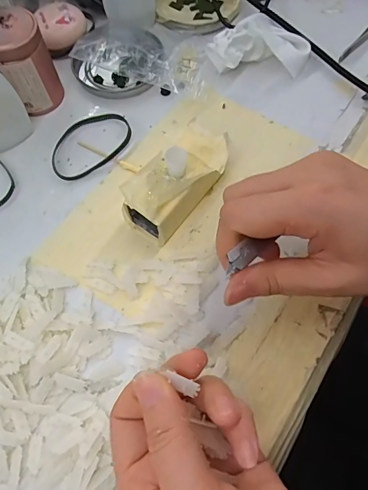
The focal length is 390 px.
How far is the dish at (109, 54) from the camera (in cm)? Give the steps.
Endpoints: (69, 56), (164, 56)
Actual size ≈ 8.2 cm
Size in the image = 164 - 69 = 95 px
Distance = focal length * actual size / size in the image = 390 * 8.2 / 95 = 33.7 cm
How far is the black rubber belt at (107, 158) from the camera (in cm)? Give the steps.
Endpoints: (51, 167), (127, 121)
Actual size ≈ 7.0 cm
Size in the image = sqrt((127 - 51)^2 + (167 - 121)^2) = 89 px
Distance = focal length * actual size / size in the image = 390 * 7.0 / 89 = 30.7 cm
